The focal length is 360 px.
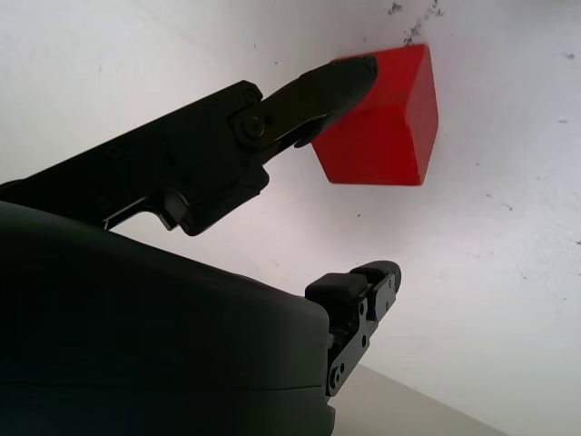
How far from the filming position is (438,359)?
47.1 centimetres

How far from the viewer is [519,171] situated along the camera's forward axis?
7.68 inches

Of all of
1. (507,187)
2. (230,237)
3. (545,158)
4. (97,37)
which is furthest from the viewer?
(230,237)

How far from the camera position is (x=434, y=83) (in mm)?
175

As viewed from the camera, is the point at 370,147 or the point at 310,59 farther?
the point at 310,59

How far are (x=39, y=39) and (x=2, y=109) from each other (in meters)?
0.160

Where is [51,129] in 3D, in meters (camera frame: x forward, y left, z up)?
(0.371, 0.260, 0.094)

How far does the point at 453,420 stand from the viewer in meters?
0.696

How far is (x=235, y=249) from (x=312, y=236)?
0.441 feet

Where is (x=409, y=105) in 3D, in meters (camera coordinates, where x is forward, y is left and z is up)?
(0.140, -0.044, 0.045)

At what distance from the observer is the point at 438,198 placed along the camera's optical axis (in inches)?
9.30

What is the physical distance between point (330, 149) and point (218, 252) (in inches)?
12.98

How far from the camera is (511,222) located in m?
0.227

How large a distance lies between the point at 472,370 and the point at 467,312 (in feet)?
0.546

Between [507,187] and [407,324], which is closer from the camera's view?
[507,187]

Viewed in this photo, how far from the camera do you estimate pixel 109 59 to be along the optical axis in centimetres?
25.6

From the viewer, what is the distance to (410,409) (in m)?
0.760

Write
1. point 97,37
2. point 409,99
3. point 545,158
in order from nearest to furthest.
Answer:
point 409,99 → point 545,158 → point 97,37

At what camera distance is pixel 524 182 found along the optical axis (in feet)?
0.654

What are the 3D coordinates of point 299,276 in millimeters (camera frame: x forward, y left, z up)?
(430, -1, -69)

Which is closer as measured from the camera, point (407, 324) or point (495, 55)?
point (495, 55)

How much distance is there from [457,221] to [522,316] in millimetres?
136
